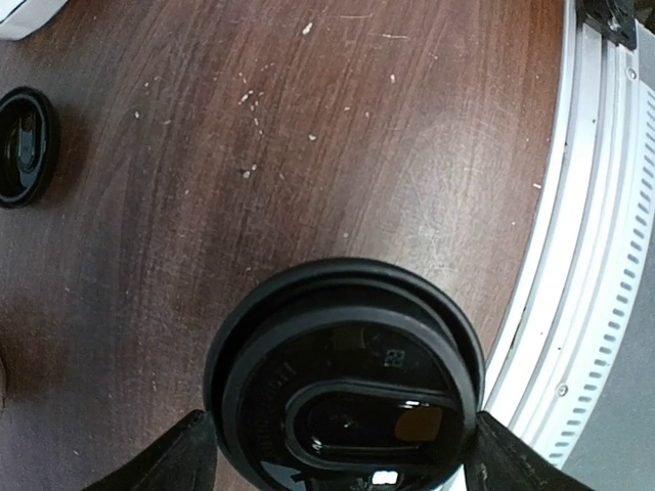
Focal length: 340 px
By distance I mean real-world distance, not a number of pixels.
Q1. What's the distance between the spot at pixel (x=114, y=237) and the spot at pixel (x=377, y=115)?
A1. Approximately 18.6 cm.

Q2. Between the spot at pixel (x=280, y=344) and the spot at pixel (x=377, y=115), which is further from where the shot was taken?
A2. The spot at pixel (x=377, y=115).

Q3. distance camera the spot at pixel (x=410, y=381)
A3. Approximately 8.2 cm.

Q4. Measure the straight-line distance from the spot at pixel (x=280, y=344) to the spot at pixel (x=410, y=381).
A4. Approximately 3.4 cm.

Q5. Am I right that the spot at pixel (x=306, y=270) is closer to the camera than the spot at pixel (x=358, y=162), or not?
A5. Yes.

